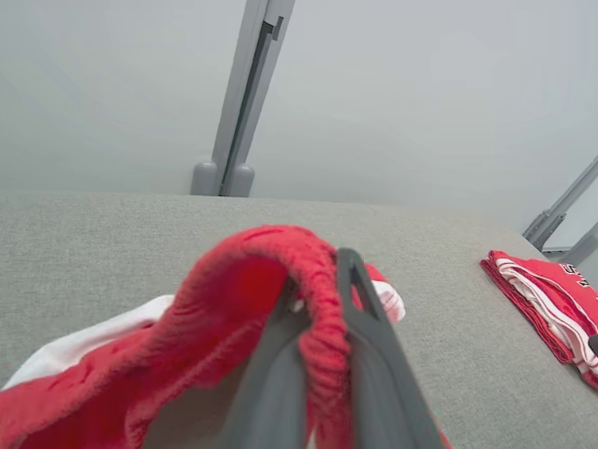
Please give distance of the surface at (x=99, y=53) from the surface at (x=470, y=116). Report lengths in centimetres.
approx 70.4 centimetres
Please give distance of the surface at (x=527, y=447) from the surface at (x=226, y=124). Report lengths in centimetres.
approx 61.1 centimetres
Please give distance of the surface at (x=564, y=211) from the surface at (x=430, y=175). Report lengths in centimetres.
approx 58.1 centimetres
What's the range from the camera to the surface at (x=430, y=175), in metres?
The camera is 0.920 metres from the surface at (x=430, y=175).
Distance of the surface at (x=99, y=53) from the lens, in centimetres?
Its depth is about 55.7 centimetres.
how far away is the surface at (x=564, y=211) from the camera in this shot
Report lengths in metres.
Estimated at 1.156 metres.
